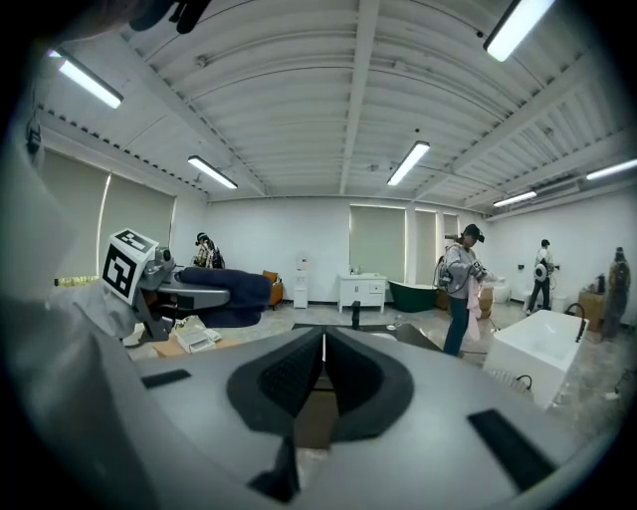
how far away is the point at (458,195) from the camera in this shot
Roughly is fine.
2.9 m
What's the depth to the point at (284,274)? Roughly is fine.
3.5 m
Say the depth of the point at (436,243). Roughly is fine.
3.5 m
